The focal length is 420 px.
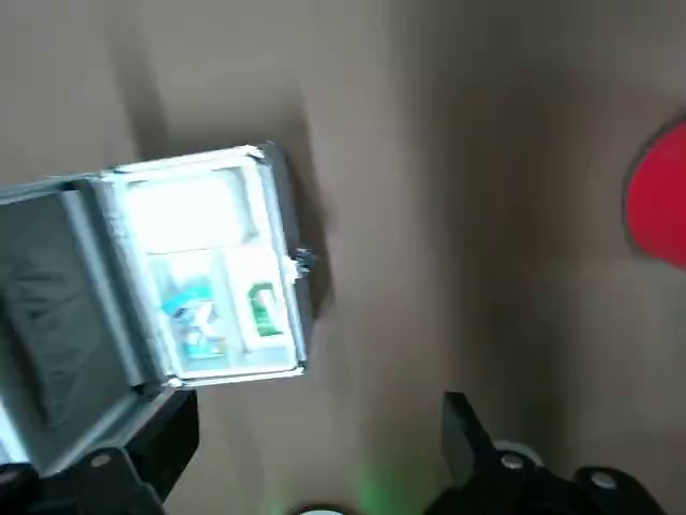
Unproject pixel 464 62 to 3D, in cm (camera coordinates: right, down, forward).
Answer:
(13.7, -22.9, 47.1)

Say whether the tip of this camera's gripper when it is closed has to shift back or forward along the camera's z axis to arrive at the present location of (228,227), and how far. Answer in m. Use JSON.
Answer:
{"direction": "forward", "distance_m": 0.271}

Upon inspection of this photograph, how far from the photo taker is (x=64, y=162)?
0.520 metres

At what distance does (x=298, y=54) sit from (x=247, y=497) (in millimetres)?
677

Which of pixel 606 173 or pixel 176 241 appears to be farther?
pixel 606 173

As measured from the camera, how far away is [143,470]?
10.6 cm

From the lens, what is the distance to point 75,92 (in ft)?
1.619

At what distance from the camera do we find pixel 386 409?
0.626m

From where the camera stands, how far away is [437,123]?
49.3 cm

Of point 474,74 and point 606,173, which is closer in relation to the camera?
point 474,74

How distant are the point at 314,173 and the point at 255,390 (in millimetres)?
333

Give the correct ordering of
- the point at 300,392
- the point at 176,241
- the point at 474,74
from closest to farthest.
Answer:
the point at 176,241 → the point at 474,74 → the point at 300,392

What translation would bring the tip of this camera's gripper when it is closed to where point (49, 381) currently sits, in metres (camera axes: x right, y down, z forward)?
(-0.252, 0.053, 0.208)

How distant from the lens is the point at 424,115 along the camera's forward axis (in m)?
0.490

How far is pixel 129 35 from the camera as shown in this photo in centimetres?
47.2

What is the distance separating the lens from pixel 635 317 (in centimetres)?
56.6

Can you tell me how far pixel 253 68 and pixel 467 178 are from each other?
287 millimetres

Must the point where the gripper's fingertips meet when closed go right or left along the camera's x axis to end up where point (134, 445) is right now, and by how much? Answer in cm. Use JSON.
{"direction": "left", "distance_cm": 4.6}

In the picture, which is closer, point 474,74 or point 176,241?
point 176,241

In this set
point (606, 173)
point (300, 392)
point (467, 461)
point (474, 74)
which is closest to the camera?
point (467, 461)

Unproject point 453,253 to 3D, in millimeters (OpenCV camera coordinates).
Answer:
(143, -13, 544)

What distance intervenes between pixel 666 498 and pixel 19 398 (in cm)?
88.8

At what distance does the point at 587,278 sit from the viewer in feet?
1.806

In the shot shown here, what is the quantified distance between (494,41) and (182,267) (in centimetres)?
43.4

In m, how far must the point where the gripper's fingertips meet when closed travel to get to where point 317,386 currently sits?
0.480

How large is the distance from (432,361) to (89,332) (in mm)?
429

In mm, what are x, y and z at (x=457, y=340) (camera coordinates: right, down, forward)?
(158, 109, 585)
